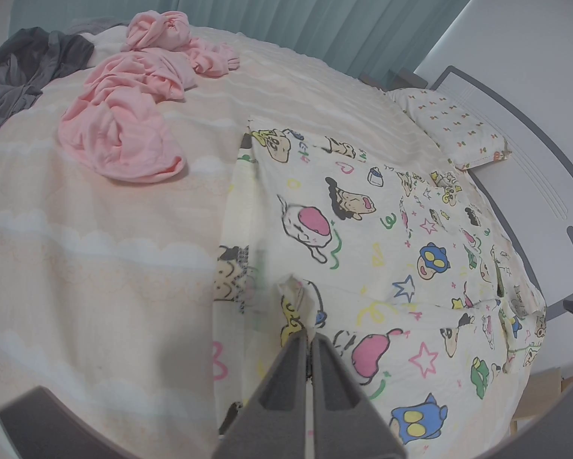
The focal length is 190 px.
(1) Which is closest to the camera between the point at x=443, y=377 and the point at x=390, y=231?
Solution: point at x=443, y=377
(2) How far is the point at x=275, y=180 from me, looking through this camera (inches)? Number only.
Solution: 5.9
(3) camera to the point at x=414, y=340 longer than camera to the point at x=436, y=211? (Y/N)
Solution: N
(4) The point at x=184, y=277 from the point at x=443, y=377, distance (inches)? Number only.
Solution: 7.4
(5) What's the depth to the point at x=184, y=277 (inches)? Number only.
Solution: 4.0
